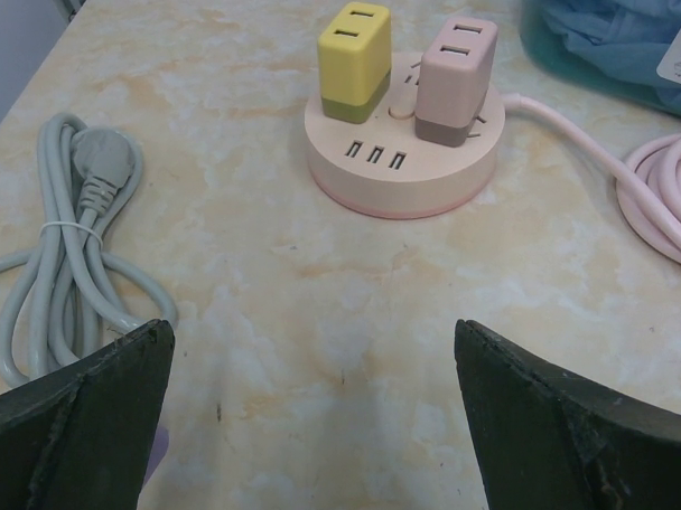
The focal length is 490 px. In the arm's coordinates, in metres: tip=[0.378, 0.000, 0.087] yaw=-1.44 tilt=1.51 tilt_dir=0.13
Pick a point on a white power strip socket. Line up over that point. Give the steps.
White power strip socket: pixel (393, 176)
Spot straight below the gripper: (330, 412)
Error right in the image ≈ 0.037 m
Error up in the image ≈ 0.104 m
Image right, in the arm's axes = (cos(yaw), sin(yaw)) = (cos(-1.44), sin(-1.44)) = (0.130, -0.991)
Image up, in the arm's axes = (-sin(yaw), cos(yaw)) = (0.991, 0.130)
Move = error right * image right + error up * image up = 0.037 * (0.130, -0.991) + 0.104 * (0.991, 0.130) = (0.108, -0.023) m
Target = tip + move = (0.378, 0.000) + (0.108, -0.023) = (0.486, -0.023) m
Distance to move = sqrt(0.108^2 + (-0.023)^2) = 0.110 m
Lined up already (within 0.02 m)? 0.110 >= 0.02, so no
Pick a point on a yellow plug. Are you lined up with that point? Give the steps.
Yellow plug: pixel (354, 44)
Spot straight below the gripper: (330, 412)
Error right in the image ≈ 0.022 m
Error up in the image ≈ 0.146 m
Image right, in the arm's axes = (cos(yaw), sin(yaw)) = (cos(-1.44), sin(-1.44)) = (0.130, -0.991)
Image up, in the arm's axes = (-sin(yaw), cos(yaw)) = (0.991, 0.130)
Move = error right * image right + error up * image up = 0.022 * (0.130, -0.991) + 0.146 * (0.991, 0.130) = (0.148, -0.003) m
Target = tip + move = (0.378, 0.000) + (0.148, -0.003) = (0.526, -0.003) m
Distance to move = sqrt(0.148^2 + (-0.003)^2) = 0.148 m
Lined up (within 0.02 m)? 0.148 >= 0.02, so no
